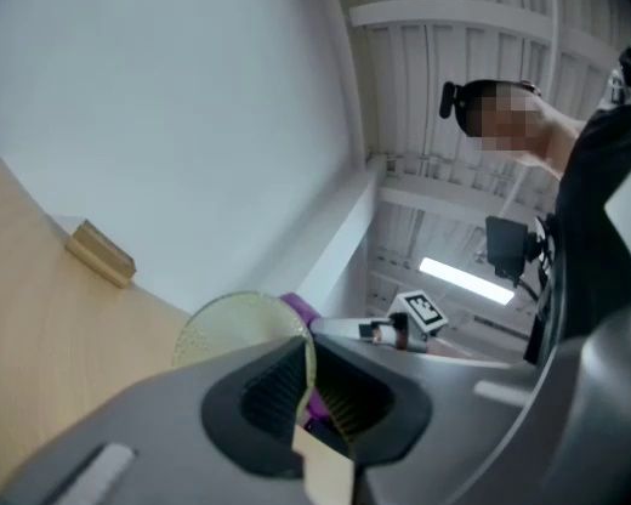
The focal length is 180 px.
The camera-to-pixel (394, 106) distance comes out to four feet.
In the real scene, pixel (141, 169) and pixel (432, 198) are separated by seven feet, point to point.
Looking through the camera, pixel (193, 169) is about two feet away.
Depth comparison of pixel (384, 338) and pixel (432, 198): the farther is pixel (432, 198).
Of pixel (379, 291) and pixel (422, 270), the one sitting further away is pixel (379, 291).
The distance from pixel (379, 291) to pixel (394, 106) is eleven feet.
